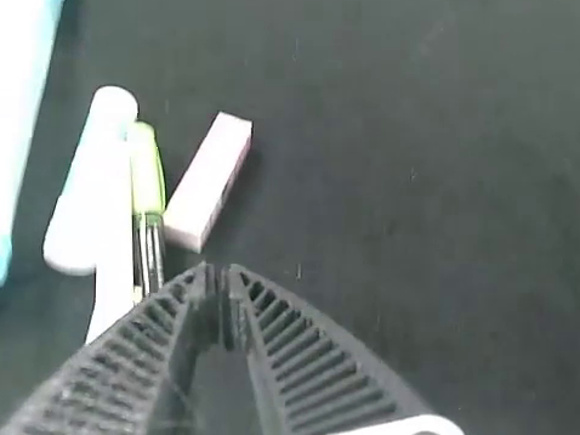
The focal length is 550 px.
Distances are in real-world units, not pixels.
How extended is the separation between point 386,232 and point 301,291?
0.044 m

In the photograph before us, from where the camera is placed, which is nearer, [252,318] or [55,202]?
[252,318]

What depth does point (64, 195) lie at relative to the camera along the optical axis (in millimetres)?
214

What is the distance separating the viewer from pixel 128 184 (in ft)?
0.686

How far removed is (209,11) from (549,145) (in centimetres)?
17.9

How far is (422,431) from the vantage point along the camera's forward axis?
0.081 meters

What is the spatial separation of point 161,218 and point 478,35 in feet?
0.641

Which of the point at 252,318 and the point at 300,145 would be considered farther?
the point at 300,145

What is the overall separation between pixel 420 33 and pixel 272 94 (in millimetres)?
90

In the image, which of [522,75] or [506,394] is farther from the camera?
[522,75]

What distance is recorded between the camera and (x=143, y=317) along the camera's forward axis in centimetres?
10.4

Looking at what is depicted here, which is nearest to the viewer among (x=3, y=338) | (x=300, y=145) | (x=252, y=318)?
(x=252, y=318)

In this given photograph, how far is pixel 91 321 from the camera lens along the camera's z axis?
0.196 metres

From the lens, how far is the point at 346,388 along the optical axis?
91 millimetres

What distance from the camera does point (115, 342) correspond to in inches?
3.82

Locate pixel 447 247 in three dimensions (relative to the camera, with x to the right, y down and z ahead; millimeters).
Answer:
(62, 12, 225)

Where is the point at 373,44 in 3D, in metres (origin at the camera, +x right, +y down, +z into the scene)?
(0.043, -0.089, 0.284)

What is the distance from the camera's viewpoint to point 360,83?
27.0cm

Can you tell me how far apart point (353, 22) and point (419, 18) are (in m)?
0.036

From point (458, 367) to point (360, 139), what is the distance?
105 mm

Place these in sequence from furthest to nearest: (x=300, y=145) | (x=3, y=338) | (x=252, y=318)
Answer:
(x=300, y=145)
(x=3, y=338)
(x=252, y=318)

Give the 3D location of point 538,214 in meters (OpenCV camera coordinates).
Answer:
(0.103, -0.002, 0.237)

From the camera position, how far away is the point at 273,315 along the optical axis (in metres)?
0.111
